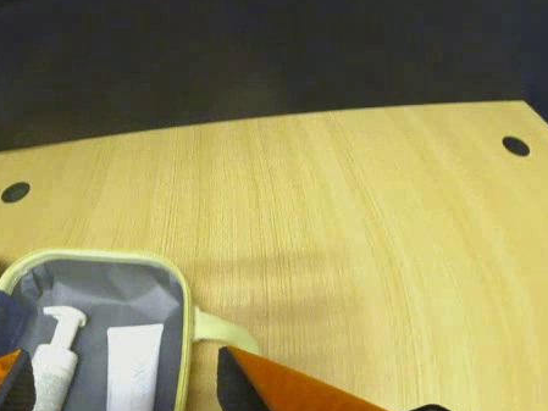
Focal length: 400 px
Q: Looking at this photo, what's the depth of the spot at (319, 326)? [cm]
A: The spot at (319, 326) sits about 38.6 cm away.
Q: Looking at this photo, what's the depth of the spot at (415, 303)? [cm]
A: The spot at (415, 303) sits about 40.6 cm away.
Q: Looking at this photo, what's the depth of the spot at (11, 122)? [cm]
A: The spot at (11, 122) sits about 50.9 cm away.
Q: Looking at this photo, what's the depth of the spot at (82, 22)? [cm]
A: The spot at (82, 22) sits about 40.6 cm away.
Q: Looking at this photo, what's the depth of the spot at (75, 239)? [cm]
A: The spot at (75, 239) sits about 47.1 cm away.
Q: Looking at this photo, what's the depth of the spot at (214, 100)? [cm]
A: The spot at (214, 100) sits about 56.9 cm away.
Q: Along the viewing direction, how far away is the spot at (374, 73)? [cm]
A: About 57.1 cm from the camera.
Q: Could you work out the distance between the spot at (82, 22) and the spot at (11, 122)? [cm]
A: Looks like 24.2 cm.
